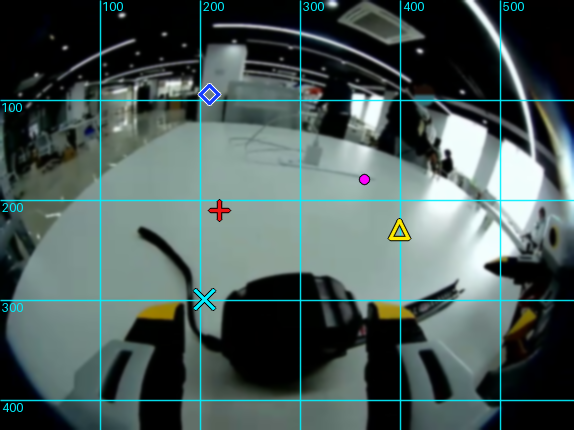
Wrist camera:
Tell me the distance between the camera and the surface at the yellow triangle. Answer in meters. 0.327
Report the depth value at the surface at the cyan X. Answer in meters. 0.158
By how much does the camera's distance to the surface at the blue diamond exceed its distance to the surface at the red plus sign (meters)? 2.831
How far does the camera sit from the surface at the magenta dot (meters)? 0.521
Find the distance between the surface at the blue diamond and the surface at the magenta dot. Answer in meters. 3.974
